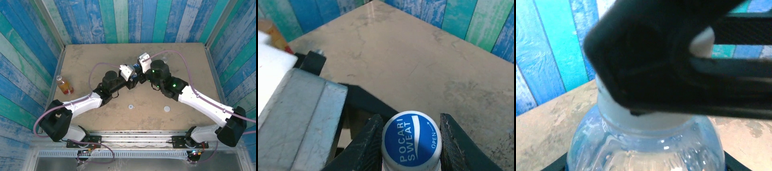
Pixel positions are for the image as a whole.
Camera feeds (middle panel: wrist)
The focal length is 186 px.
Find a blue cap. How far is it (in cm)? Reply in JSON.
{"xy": [411, 139], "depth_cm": 8.1}
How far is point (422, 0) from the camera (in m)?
0.66
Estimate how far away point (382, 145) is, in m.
0.06
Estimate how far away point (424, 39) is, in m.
0.61
